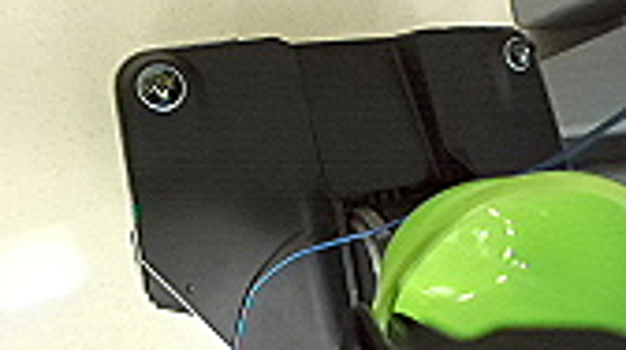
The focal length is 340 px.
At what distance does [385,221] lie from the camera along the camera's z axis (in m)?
0.37

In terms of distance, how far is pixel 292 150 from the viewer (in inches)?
16.64

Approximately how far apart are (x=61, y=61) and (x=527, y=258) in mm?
781

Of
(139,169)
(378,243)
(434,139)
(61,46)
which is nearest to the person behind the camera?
(378,243)

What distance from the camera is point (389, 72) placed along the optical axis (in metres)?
0.53

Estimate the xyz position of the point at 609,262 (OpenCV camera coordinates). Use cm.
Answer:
(11.6, 3.4, 13.2)

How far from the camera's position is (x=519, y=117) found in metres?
0.54

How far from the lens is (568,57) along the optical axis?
2.460 ft

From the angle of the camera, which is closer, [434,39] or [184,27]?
[434,39]

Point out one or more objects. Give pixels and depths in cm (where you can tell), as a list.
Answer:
- glossy lime-green shallow round bowl (508, 255): 14.7 cm
- thin blue cable (318, 247)

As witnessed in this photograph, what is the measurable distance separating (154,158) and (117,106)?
0.243ft

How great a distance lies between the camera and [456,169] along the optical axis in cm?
47.6

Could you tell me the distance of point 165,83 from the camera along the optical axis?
1.308ft

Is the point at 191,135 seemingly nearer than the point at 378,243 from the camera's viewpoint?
No

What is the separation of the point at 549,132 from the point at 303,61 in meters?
0.41

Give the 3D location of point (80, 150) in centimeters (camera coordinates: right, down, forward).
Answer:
(-43.4, -4.5, 62.9)

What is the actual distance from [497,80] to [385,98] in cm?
18.6

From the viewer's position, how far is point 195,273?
382mm
